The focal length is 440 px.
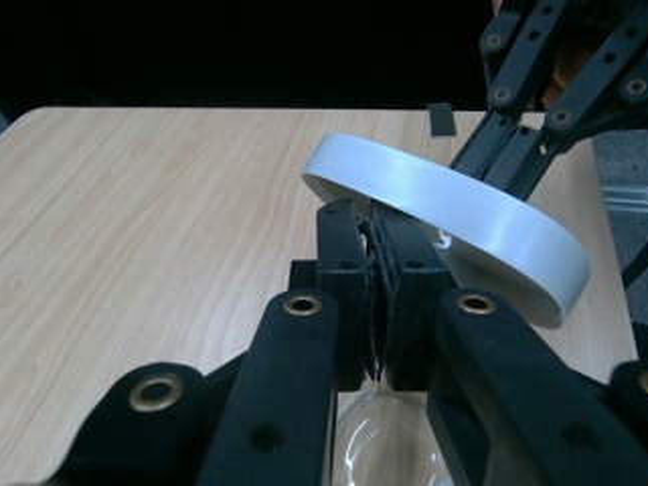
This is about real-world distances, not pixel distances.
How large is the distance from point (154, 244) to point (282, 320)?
301mm

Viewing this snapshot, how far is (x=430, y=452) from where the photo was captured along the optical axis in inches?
8.57

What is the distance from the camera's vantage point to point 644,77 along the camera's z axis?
143 millimetres

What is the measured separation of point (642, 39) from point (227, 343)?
0.25 metres

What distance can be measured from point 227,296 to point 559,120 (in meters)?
0.23

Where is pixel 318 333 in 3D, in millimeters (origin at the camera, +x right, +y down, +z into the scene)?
(-1, 14, 70)

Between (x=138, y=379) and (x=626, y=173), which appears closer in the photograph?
(x=138, y=379)

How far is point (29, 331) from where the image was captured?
0.31 meters

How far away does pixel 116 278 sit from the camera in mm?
329

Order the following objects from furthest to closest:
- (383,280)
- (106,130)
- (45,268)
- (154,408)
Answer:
(106,130)
(45,268)
(383,280)
(154,408)

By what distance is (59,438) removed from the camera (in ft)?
0.84

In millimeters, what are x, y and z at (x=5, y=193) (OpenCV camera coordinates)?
(-303, -47, 419)

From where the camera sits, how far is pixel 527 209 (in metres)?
0.13

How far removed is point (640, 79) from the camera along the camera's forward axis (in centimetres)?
14.4

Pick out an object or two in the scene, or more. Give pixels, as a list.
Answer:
- clear container [389, 450]

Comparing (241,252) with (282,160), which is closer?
(241,252)

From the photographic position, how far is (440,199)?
132 mm

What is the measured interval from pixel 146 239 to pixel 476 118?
0.995 feet
